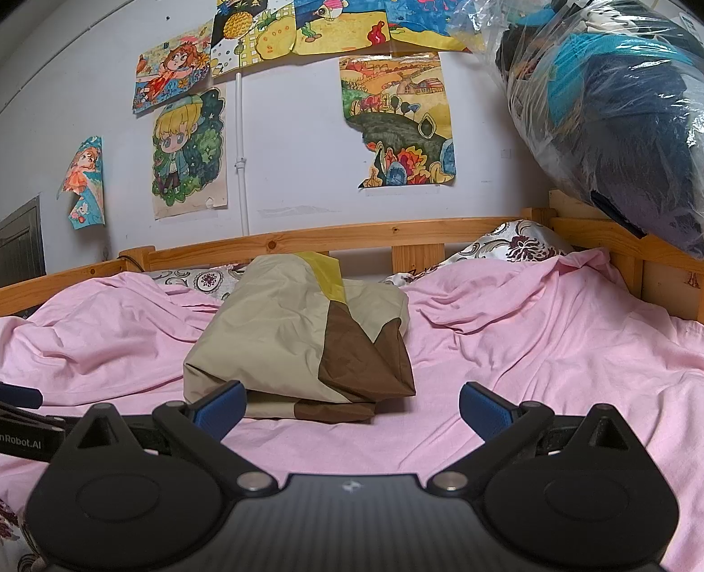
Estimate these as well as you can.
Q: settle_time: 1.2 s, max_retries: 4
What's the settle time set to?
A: 1.2 s
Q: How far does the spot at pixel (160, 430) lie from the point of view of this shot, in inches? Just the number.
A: 2.7
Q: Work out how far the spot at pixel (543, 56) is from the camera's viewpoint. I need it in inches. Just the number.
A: 15.5
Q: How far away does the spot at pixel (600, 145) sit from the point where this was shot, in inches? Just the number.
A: 11.6
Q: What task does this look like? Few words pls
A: Probably handling or folding fabric on a bed
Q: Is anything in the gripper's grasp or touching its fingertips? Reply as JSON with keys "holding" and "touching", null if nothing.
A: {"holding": null, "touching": null}
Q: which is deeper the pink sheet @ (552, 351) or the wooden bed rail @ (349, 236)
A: wooden bed rail
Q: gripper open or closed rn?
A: Open
